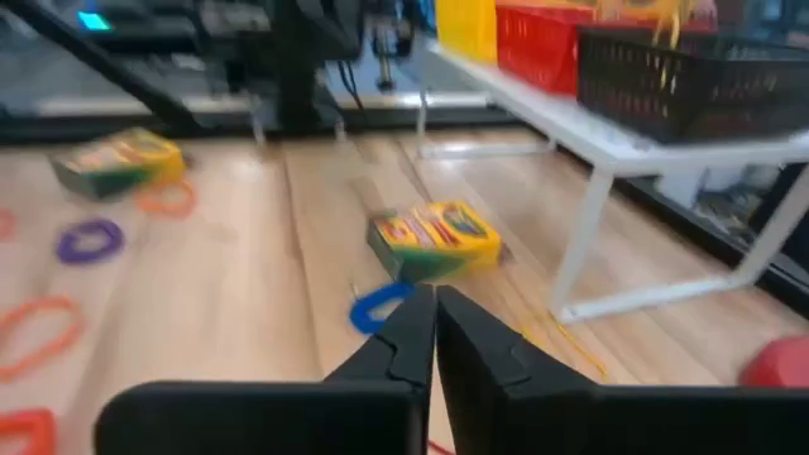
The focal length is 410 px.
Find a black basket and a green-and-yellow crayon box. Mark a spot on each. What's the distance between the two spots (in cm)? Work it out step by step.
Black basket: pixel (721, 89), depth: about 21.8 cm
Green-and-yellow crayon box: pixel (434, 240), depth: about 33.8 cm
Gap across the image: about 16.8 cm
Depth gap = 33.8 - 21.8 = 12.0 cm
Total distance = sqrt(gap across the image^2 + depth gap^2) = sqrt(16.8^2 + 12.0^2) = 20.6 cm
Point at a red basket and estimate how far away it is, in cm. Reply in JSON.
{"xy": [537, 32], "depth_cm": 32.3}
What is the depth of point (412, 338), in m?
0.074
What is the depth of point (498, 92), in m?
0.341
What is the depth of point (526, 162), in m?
0.558
